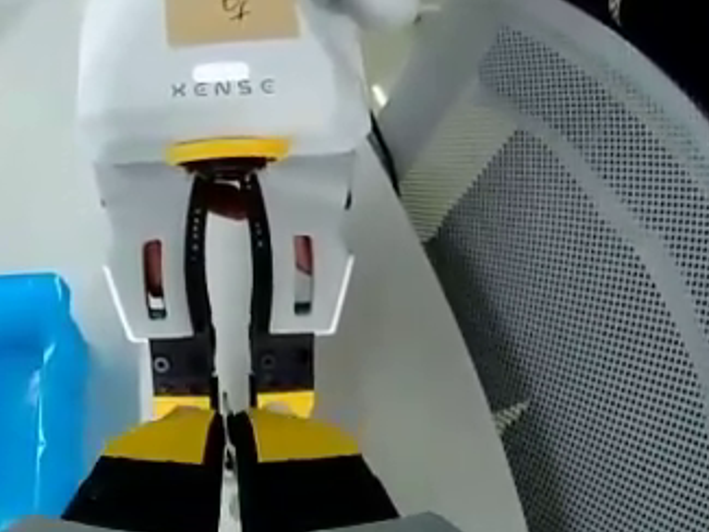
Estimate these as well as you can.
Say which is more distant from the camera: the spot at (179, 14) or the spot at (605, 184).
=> the spot at (605, 184)
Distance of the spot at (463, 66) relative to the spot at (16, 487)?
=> 0.374 metres
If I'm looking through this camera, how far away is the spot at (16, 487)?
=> 0.159 metres
